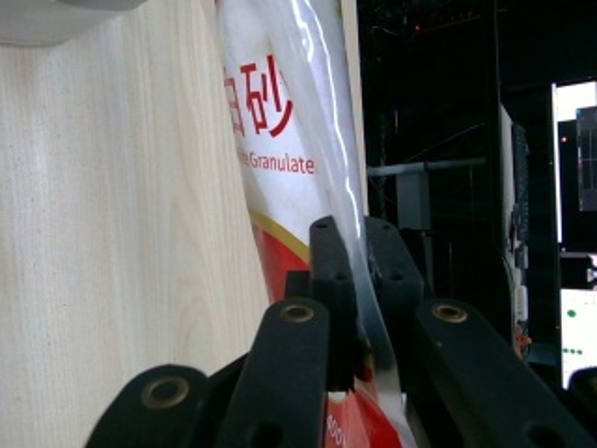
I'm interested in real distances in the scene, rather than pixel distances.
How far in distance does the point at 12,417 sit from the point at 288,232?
0.191 m

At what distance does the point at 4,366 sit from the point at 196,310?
0.420ft

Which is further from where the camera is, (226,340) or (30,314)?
(226,340)

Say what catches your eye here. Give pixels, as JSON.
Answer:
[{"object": "pouch film", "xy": [282, 140]}]

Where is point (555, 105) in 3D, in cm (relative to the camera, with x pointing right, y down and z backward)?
(86.9, -40.2, -133.0)

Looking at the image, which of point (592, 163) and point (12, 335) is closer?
point (12, 335)

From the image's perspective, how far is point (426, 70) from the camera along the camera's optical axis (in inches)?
71.62

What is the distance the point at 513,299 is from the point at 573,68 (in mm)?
812

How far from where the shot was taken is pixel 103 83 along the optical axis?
0.258m

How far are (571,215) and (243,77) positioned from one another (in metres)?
1.571

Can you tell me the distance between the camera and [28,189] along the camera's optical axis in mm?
221

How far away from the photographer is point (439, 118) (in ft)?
6.126

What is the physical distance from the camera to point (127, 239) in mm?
269

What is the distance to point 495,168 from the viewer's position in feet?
3.914

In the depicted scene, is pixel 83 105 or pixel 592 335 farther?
pixel 592 335

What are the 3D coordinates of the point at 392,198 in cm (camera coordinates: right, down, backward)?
(45.4, -12.1, -193.5)

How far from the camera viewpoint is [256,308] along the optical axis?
1.233 ft

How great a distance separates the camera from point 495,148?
1182 millimetres
